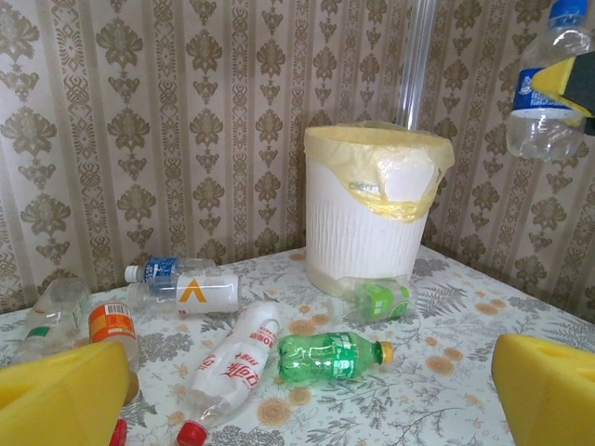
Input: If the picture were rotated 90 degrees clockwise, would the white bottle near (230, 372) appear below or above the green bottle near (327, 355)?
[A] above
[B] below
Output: A
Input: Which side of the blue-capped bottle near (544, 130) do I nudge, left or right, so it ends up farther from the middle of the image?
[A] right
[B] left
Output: B
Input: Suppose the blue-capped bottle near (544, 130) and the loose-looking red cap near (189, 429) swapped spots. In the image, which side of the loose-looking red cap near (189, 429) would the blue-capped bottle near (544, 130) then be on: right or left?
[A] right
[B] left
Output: B
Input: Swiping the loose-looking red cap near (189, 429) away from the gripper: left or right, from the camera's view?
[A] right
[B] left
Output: B
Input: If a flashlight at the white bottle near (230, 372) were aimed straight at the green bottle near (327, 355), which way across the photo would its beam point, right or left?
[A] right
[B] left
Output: A
